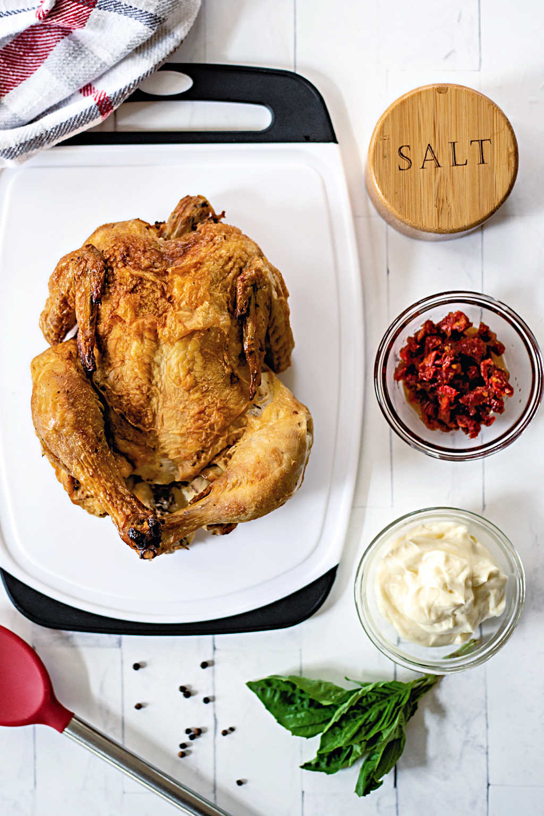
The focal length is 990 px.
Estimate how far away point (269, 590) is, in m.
0.578
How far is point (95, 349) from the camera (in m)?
0.497
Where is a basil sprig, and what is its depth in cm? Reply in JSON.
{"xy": [347, 721], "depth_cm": 56.9}
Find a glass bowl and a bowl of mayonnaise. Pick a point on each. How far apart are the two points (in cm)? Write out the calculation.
Glass bowl: pixel (482, 633), depth ≈ 57.7 cm
Bowl of mayonnaise: pixel (440, 589), depth ≈ 53.4 cm
Gap across the image ≈ 4.6 cm
Depth gap = 57.7 - 53.4 = 4.3 cm
Distance = sqrt(gap across the image^2 + depth gap^2) = sqrt(4.6^2 + 4.3^2) = 6.3 cm
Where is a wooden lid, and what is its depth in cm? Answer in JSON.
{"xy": [441, 161], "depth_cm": 55.5}
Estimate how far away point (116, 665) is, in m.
0.590
